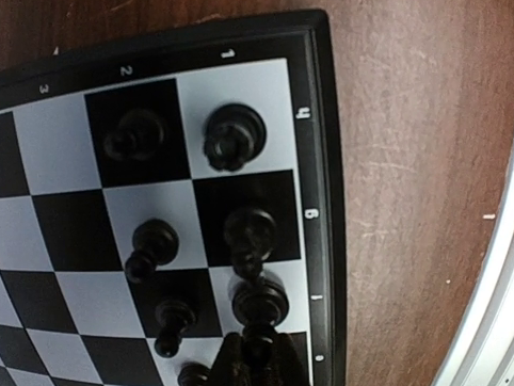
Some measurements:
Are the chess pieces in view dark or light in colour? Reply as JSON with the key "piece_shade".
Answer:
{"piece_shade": "dark"}
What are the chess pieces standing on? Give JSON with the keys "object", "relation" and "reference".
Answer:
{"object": "chess pieces", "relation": "on", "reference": "chessboard"}
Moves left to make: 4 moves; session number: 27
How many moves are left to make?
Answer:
There are 4 moves left to make.
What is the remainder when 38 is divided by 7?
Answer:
The remainder is 3.
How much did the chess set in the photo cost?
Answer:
Can't tell from the photo
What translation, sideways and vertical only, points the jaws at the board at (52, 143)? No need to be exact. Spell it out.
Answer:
seven centimetres left and five centimetres up
